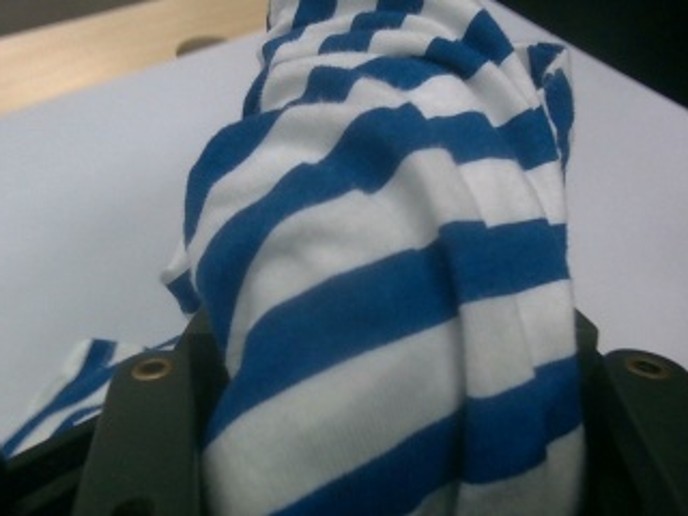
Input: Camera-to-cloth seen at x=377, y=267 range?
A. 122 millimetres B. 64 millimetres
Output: B. 64 millimetres
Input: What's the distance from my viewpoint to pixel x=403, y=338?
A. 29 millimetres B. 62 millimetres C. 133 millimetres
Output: B. 62 millimetres
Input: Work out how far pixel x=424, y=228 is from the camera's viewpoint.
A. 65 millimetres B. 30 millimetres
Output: A. 65 millimetres
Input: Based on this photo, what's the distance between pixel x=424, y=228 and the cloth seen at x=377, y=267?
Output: 9 millimetres.
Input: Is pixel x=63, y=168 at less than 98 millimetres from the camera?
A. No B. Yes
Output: A. No
